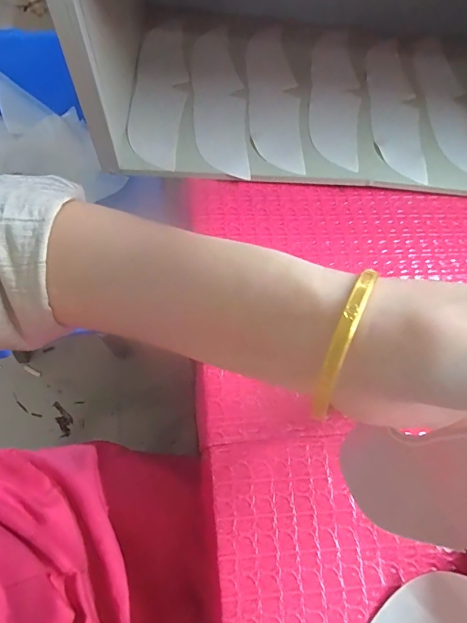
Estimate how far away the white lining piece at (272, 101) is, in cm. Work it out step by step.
Opposite edges: (267, 28), (278, 168)
Physical size ~ 17.6 cm
Size in the image = sqrt((278 - 267)**2 + (168 - 28)**2) = 140 px
Focal length ~ 400 px
Depth = focal length * physical size / size in the image = 400 * 17.6 / 140 = 50.3 cm
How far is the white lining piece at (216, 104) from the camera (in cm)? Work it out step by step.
Opposite edges: (217, 28), (227, 175)
Physical size ~ 18.0 cm
Size in the image = sqrt((227 - 217)**2 + (175 - 28)**2) = 147 px
Depth = focal length * physical size / size in the image = 400 * 18.0 / 147 = 49.0 cm
